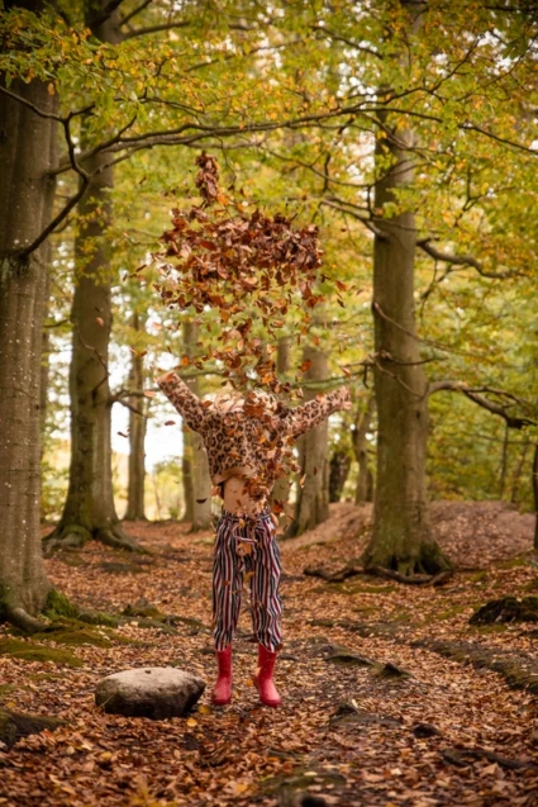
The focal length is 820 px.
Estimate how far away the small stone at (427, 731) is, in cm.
443.8
